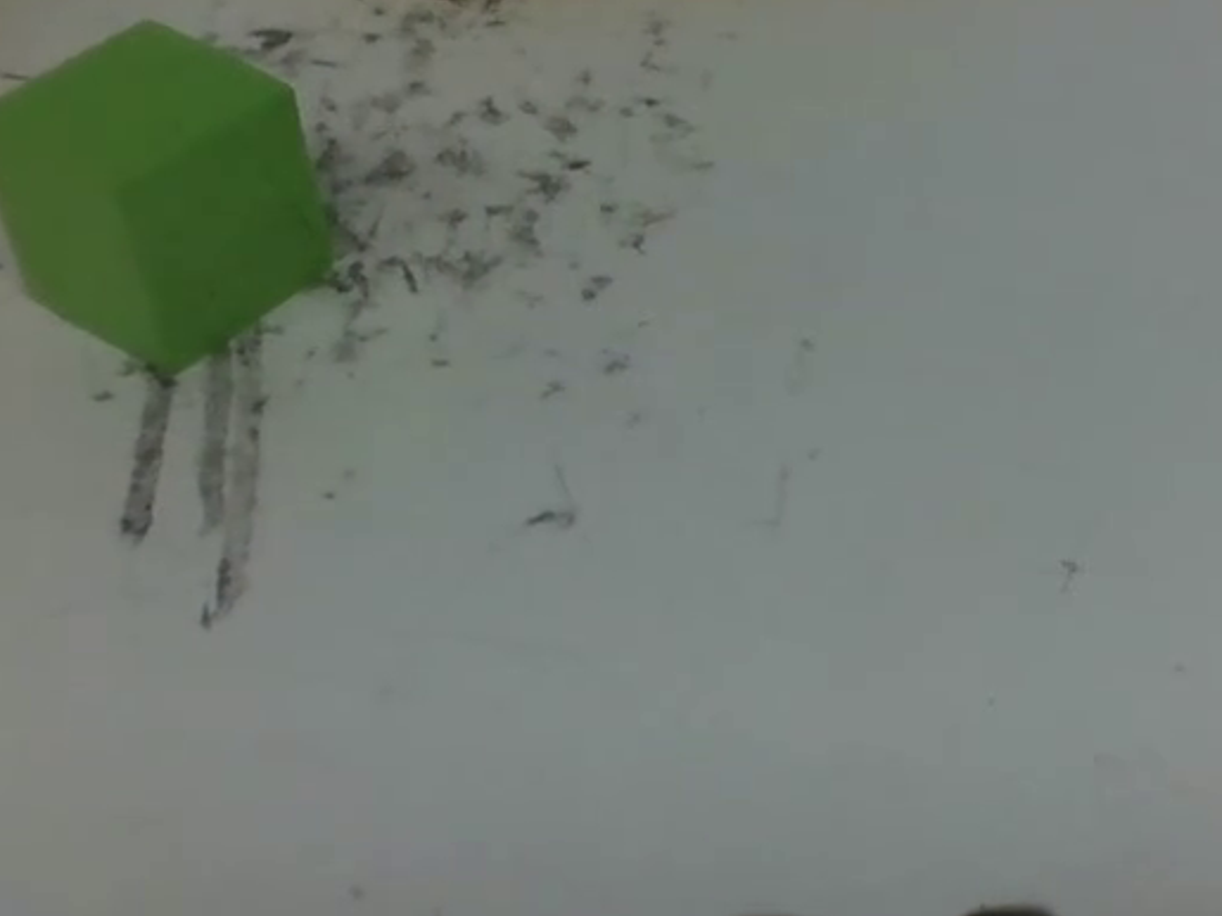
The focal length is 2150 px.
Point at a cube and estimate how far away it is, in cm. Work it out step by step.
Position in the image: (145, 153)
Endpoints: (85, 51), (237, 335)
Size in the image = √((237 - 85)² + (335 - 51)²) = 322 px
Real size ≈ 4.8 cm
Distance = focal length · real size / size in the image = 2150 · 4.8 / 322 = 32.0 cm
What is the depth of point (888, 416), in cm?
31.2
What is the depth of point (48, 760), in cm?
26.9
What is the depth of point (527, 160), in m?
0.361
